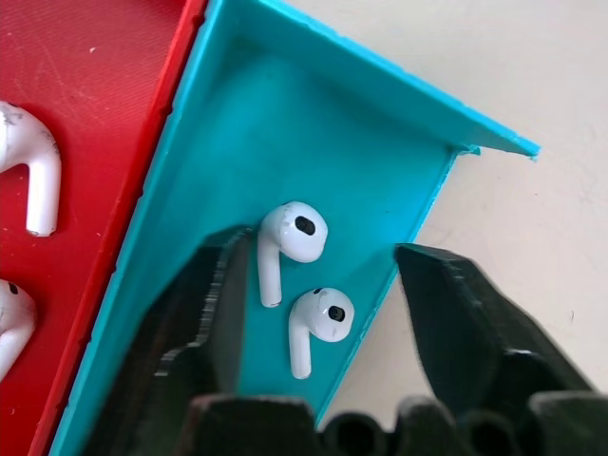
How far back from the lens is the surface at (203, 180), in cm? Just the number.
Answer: 10
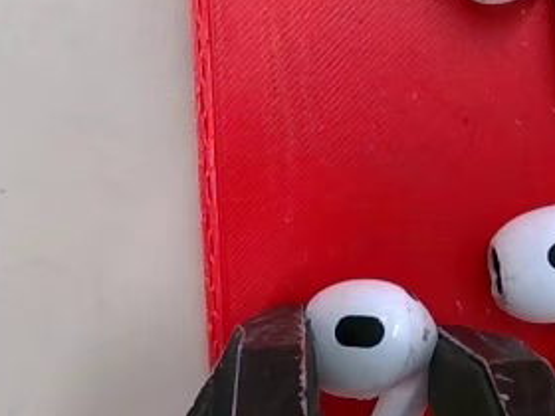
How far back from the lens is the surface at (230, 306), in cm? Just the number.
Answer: 11
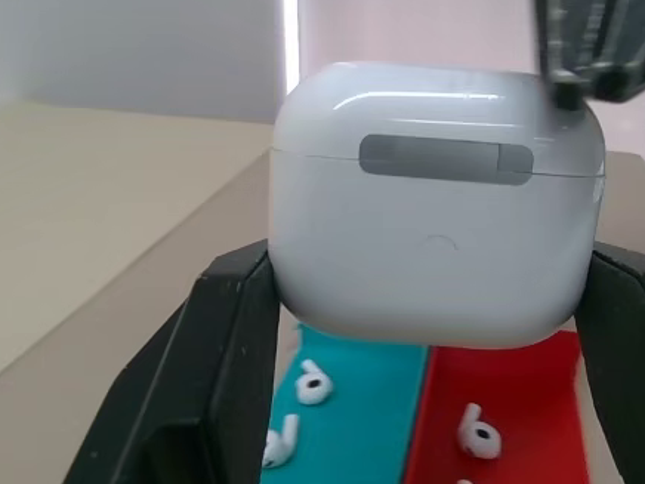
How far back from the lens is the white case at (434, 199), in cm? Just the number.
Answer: 8
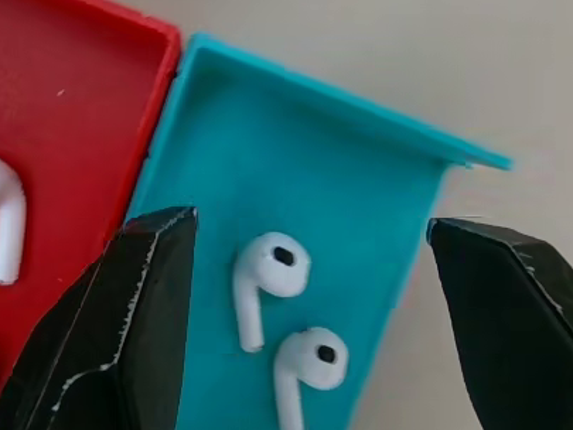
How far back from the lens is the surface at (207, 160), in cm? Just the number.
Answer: 13
